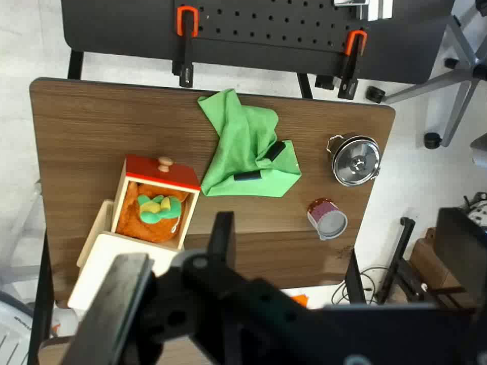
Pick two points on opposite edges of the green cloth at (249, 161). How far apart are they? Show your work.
Actual span ≈ 16.7 cm
Edge pixels: (248, 105), (251, 195)
Span in pixels = √((251 − 248)² + (195 − 105)²) = 90 px
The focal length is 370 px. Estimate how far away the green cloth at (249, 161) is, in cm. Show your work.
Distance = focal length × actual span ÷ span in pixels = 370 × 16.7 ÷ 90 = 68.7 cm
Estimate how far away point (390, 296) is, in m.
2.110
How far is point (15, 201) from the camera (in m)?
1.324
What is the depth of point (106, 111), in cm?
58.0
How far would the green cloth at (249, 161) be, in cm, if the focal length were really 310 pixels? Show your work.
Distance = focal length × actual span ÷ span in pixels = 310 × 16.7 ÷ 90 = 57.5 cm
